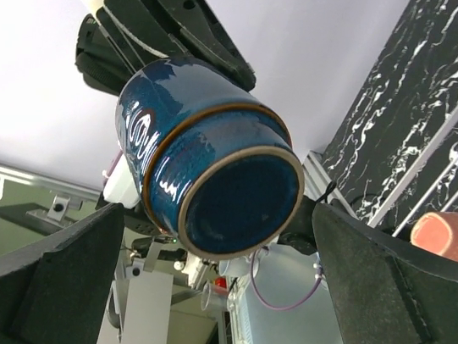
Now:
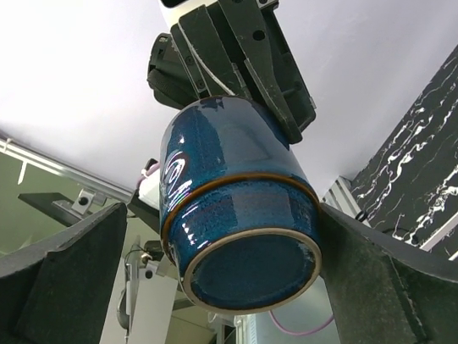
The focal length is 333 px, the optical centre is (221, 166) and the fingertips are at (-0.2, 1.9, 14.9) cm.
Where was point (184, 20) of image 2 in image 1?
[109, 1]
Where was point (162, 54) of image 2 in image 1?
[91, 37]
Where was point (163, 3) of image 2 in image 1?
out of view
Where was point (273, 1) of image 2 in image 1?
out of view
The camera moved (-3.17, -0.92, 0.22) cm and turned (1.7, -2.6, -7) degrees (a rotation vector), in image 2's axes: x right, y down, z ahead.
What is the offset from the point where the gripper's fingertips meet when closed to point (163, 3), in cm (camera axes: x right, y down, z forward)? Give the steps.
In image 1: out of view, so can't triangulate
Depth by eye ≈ 23.8 cm
Right of the camera = (x − centre x) × depth ÷ focal length = (163 − 221) × 23.8 ÷ 333 = -4.1 cm
Down from the camera = (y − centre y) × depth ÷ focal length = (3 − 166) × 23.8 ÷ 333 = -11.6 cm
From the fingertips = (right, down, depth) − fingertips = (-4.1, -11.6, 23.8) − (-0.2, 1.9, 14.9) = (-3.9, -13.5, 8.9) cm
If I closed now, would that point be between the fingertips? no
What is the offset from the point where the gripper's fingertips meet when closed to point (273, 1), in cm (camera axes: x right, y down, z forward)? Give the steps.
In image 1: out of view, so can't triangulate
Depth by eye ≈ 22.2 cm
Right of the camera = (x − centre x) × depth ÷ focal length = (273 − 221) × 22.2 ÷ 333 = 3.5 cm
Down from the camera = (y − centre y) × depth ÷ focal length = (1 − 166) × 22.2 ÷ 333 = -11.0 cm
From the fingertips = (right, down, depth) − fingertips = (3.5, -11.0, 22.2) − (-0.2, 1.9, 14.9) = (3.7, -12.9, 7.3) cm
If I closed now, would that point be between the fingertips? no
